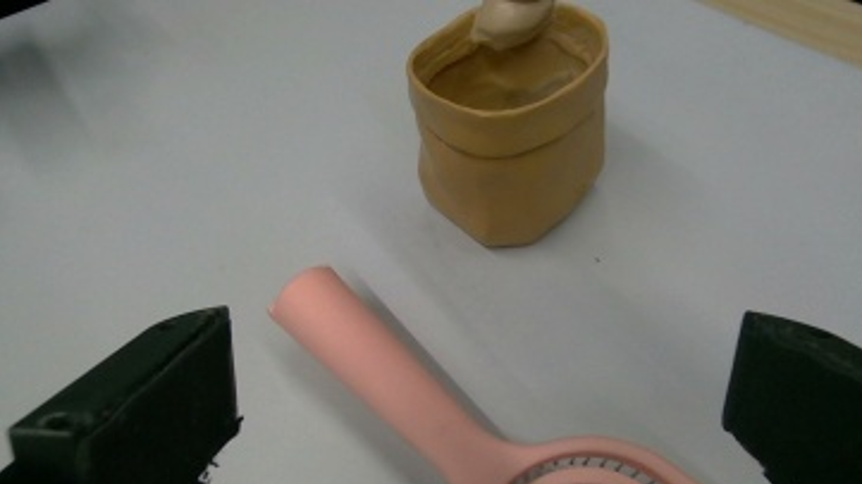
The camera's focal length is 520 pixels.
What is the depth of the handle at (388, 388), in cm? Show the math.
Actual size ≈ 2.2 cm
Edges: (371, 406), (417, 360)
Apparent size = √((417 − 371)² + (406 − 360)²) = 65 px
Distance = focal length × actual size / apparent size = 520 × 2.2 / 65 = 17.6 cm
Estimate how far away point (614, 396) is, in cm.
19.6
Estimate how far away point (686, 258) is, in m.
0.224
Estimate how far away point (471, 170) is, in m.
0.197
